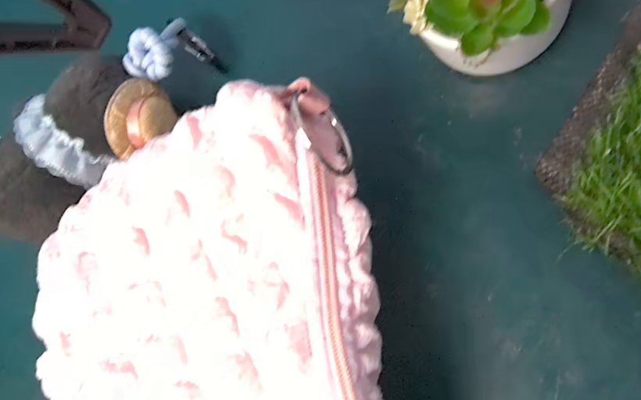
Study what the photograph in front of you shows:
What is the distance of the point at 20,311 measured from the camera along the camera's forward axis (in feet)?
1.22

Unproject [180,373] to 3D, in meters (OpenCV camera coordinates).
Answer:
(-0.057, 0.068, 0.228)

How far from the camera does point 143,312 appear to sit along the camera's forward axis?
243 mm

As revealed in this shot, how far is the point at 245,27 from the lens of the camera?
1.126 ft

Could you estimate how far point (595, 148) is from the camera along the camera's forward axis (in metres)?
0.22

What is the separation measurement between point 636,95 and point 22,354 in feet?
1.26

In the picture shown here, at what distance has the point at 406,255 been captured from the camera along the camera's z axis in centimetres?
26.1

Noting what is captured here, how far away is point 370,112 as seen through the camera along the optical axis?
0.29m

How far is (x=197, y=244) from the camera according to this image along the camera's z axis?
236 millimetres

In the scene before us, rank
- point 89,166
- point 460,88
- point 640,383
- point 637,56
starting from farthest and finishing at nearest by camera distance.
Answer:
point 89,166 > point 460,88 > point 637,56 > point 640,383

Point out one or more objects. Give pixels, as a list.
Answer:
- metal ring (328, 144)

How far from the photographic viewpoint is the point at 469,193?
0.25m

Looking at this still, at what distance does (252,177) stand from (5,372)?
251 mm

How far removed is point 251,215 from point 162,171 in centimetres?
5.4

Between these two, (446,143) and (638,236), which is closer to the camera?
(638,236)

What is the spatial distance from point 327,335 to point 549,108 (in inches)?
5.81

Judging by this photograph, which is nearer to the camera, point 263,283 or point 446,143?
point 263,283

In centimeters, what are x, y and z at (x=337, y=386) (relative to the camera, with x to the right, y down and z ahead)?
(0.7, 6.4, 19.2)
